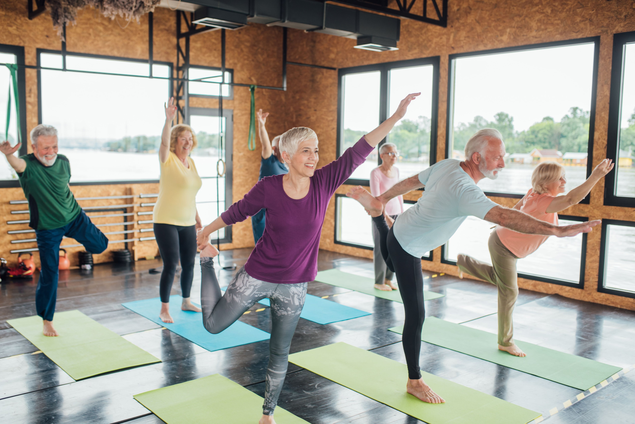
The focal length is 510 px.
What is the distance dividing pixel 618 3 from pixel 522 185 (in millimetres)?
1865

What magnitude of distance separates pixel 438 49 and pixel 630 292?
3311mm

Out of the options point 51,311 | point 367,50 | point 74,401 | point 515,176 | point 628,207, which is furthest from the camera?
point 367,50

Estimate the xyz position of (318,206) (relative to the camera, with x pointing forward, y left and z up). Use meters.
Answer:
(2.25, 0.00, 0.03)

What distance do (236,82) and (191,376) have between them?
205 inches

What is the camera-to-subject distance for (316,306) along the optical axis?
4617 millimetres

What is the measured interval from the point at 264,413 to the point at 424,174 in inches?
57.1

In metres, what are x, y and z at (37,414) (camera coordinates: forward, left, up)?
(2.59, 1.42, -1.03)

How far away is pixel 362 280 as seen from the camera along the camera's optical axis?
18.5 feet

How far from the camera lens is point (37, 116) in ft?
18.9

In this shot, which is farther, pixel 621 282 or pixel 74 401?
pixel 621 282

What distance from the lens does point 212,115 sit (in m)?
7.21

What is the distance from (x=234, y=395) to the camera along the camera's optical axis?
282cm

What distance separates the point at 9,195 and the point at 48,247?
266cm

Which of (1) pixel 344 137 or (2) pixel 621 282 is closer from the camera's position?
(2) pixel 621 282

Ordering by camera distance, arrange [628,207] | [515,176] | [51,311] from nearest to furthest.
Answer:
[51,311], [628,207], [515,176]

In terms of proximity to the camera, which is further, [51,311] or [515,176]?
[515,176]

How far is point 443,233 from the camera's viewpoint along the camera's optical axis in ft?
8.68

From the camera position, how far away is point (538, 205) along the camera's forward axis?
10.6 feet

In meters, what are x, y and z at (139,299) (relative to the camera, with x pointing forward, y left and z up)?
(4.73, 1.66, -0.81)

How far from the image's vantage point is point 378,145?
22.4 feet

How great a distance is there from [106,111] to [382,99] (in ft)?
11.5

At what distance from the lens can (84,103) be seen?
6.20 metres
